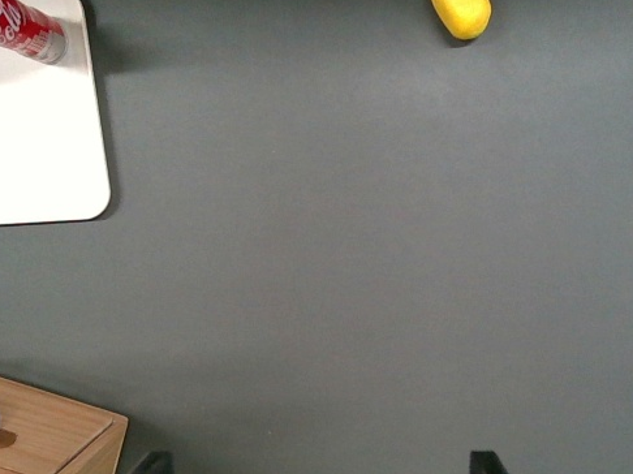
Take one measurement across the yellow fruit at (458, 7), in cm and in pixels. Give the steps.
Actual span: about 6.1 cm
Edges: (434, 7), (490, 7)
Span in pixels = 490 - 434 = 56 px
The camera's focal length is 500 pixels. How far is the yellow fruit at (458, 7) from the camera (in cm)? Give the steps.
Depth = focal length * actual span / span in pixels = 500 * 6.1 / 56 = 54.5 cm
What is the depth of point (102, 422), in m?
0.64
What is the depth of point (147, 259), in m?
0.63
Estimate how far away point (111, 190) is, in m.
0.61
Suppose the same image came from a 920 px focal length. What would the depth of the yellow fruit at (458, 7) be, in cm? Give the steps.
Depth = focal length * actual span / span in pixels = 920 * 6.1 / 56 = 100.2 cm
